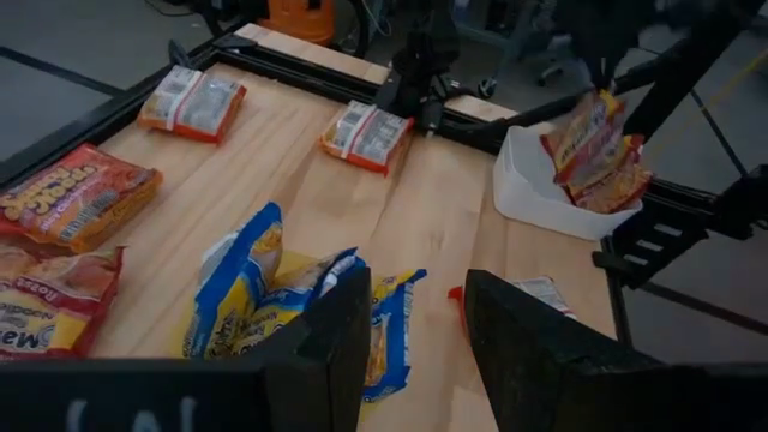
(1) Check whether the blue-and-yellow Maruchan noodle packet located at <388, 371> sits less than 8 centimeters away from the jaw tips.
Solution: No
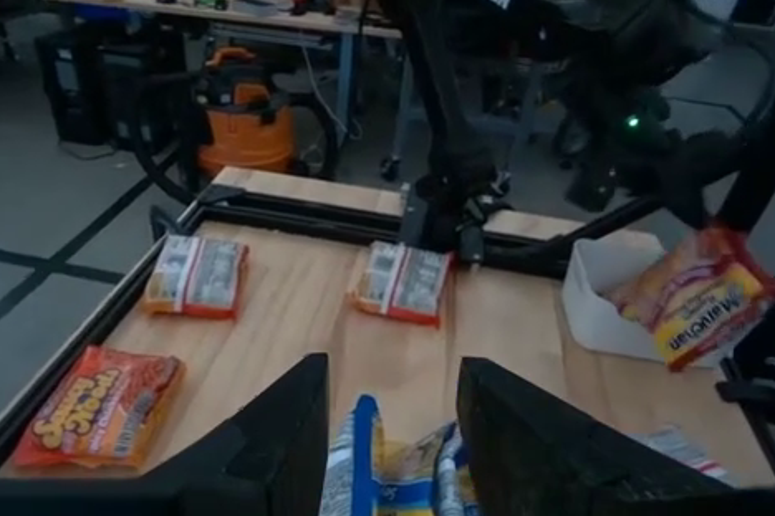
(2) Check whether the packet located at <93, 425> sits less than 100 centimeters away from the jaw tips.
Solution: Yes
